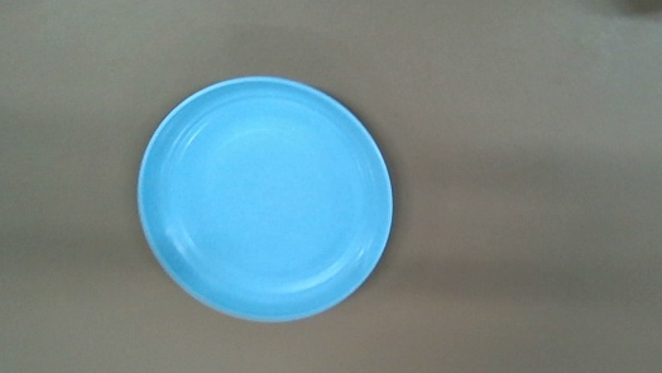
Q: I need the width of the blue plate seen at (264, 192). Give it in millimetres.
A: Approximately 199 millimeters.
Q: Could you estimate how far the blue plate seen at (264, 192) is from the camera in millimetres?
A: Close to 399 millimeters.
